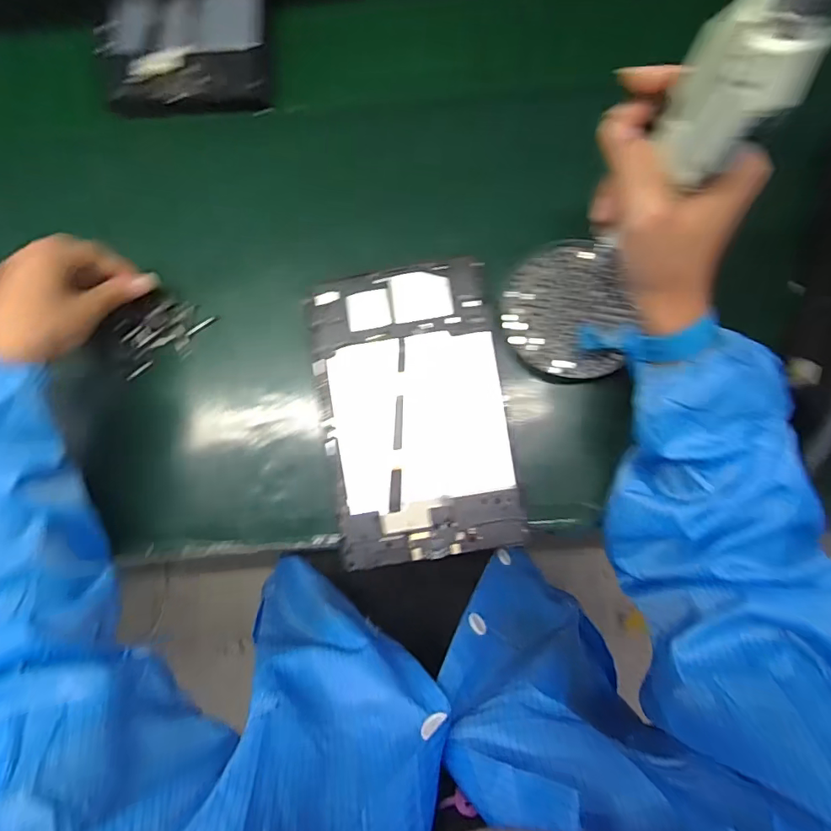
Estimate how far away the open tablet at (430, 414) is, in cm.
40.3
